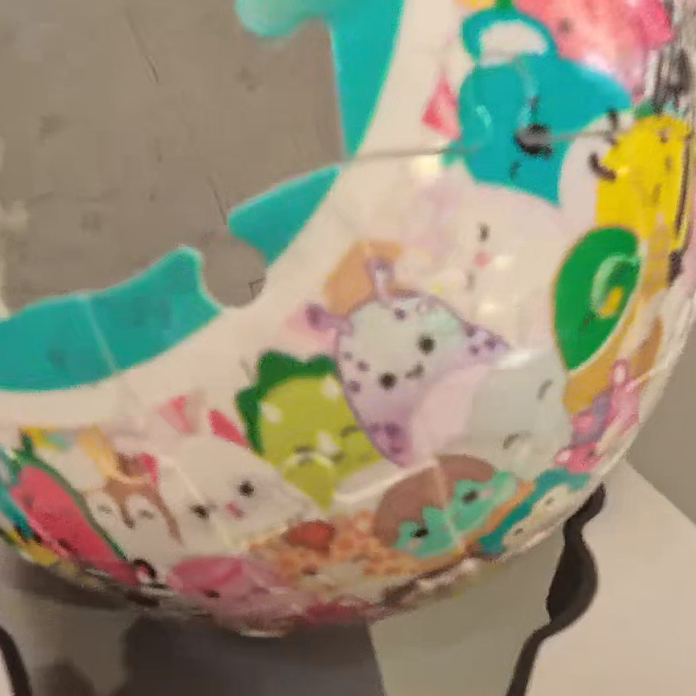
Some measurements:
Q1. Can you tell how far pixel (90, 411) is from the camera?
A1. 6 centimetres from the camera.

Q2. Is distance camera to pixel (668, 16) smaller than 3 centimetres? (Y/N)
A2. N.

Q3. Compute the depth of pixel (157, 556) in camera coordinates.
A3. That's 7 centimetres.

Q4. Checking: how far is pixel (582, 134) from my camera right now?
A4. Roughly 7 centimetres.

